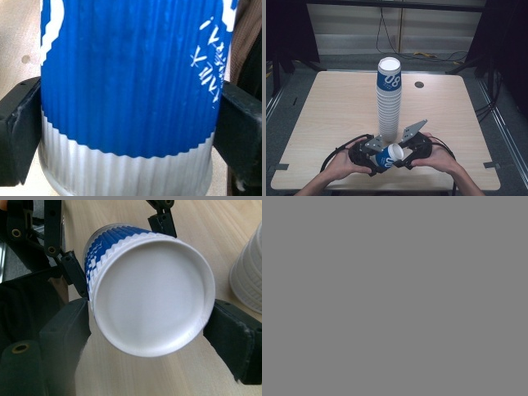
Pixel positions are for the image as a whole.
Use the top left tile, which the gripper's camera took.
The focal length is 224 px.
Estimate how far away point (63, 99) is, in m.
0.06
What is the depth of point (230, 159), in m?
0.07
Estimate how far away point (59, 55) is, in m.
0.06
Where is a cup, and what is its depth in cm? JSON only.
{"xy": [129, 80], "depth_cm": 5.4}
